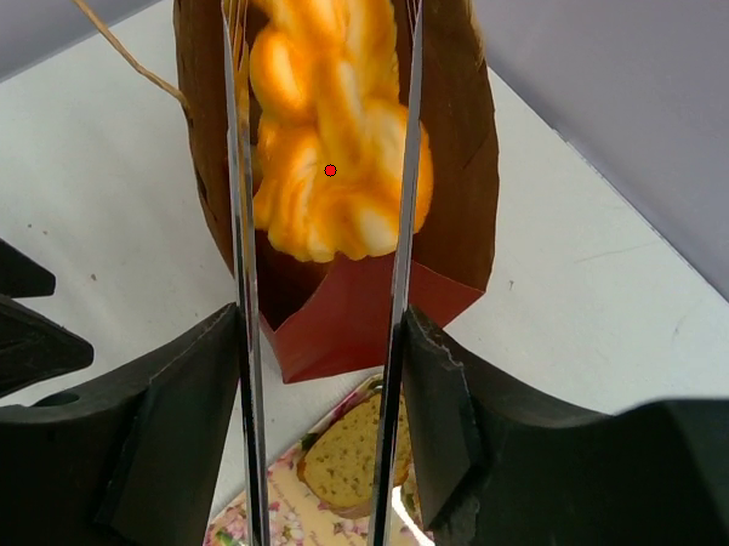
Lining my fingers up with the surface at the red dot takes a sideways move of 0.2 centimeters right.
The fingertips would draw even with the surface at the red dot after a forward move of 4.4 centimeters.
